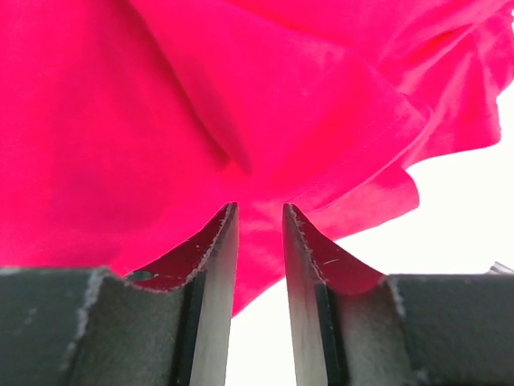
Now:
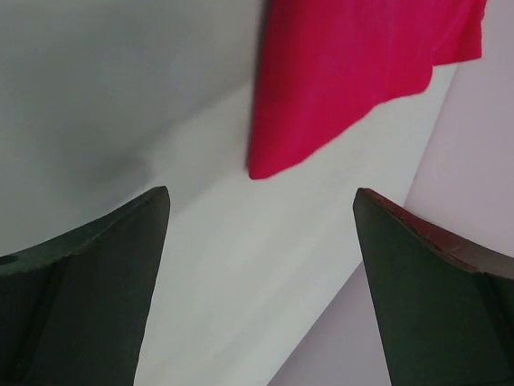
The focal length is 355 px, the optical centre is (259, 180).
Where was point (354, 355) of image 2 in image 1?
out of view
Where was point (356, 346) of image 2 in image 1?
out of view
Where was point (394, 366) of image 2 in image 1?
on the gripper
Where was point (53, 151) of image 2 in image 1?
out of view
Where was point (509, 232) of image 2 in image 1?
out of view
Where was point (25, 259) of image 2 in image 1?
on the gripper
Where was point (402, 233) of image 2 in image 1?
on the gripper
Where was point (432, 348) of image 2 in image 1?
on the gripper
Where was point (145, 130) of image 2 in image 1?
out of view
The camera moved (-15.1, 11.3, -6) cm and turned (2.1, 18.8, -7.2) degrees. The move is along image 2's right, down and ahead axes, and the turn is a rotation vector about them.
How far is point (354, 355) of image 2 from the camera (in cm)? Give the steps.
In image 1: out of view, so can't triangulate
Estimated depth ≈ 63.6 cm
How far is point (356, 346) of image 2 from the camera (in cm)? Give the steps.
In image 1: out of view, so can't triangulate
Estimated depth ≈ 64.9 cm
